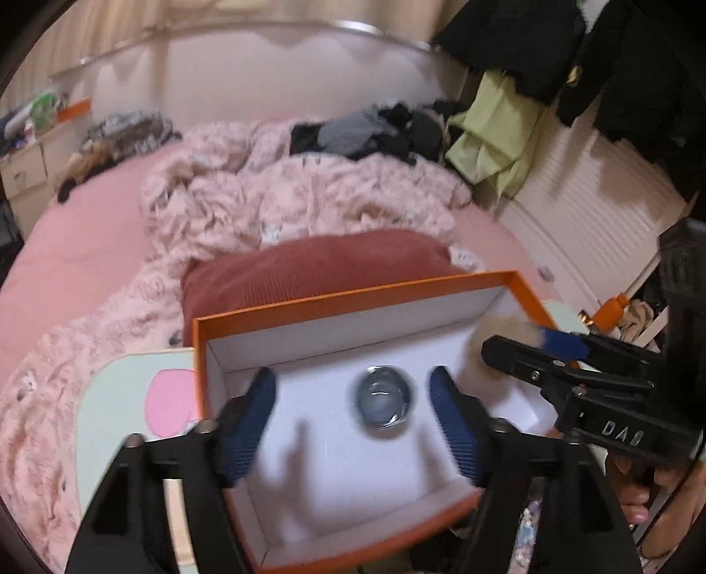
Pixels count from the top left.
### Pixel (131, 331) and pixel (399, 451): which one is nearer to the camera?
pixel (399, 451)

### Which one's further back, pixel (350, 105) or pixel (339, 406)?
pixel (350, 105)

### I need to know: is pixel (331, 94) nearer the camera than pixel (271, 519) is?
no

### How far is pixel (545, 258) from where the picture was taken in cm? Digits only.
79.1

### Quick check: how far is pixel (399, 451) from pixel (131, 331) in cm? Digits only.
32.7

